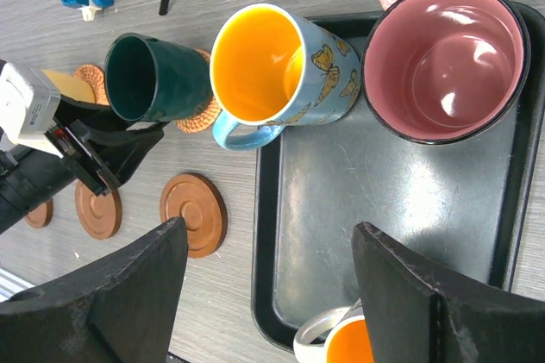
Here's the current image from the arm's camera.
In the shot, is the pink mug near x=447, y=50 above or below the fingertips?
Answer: In the shot, the pink mug near x=447, y=50 is above the fingertips.
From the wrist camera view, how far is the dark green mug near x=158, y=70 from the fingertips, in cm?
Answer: It measures 27.1 cm.
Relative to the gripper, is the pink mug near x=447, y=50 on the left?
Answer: Nope
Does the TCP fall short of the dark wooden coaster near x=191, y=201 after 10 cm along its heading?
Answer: Yep
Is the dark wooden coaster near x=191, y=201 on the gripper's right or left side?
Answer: Left, that's it.
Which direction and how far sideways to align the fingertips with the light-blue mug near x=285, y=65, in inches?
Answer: It comes to 0.4 in right.
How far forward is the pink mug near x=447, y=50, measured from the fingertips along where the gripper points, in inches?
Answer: 7.5 in along the approach axis.
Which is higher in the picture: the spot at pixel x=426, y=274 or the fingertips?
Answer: In the picture, the fingertips appear higher than the spot at pixel x=426, y=274.
